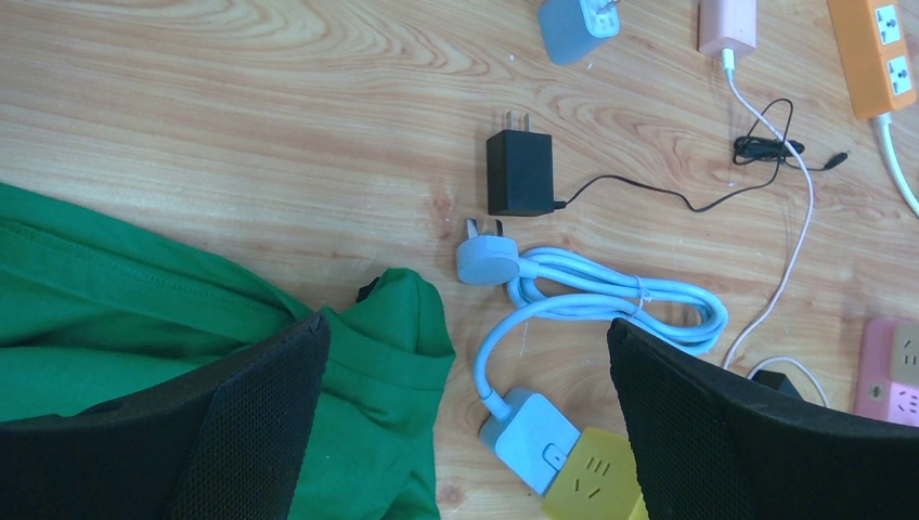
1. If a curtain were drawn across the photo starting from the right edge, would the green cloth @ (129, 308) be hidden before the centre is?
No.
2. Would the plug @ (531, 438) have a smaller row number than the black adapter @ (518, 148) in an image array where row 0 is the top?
No.
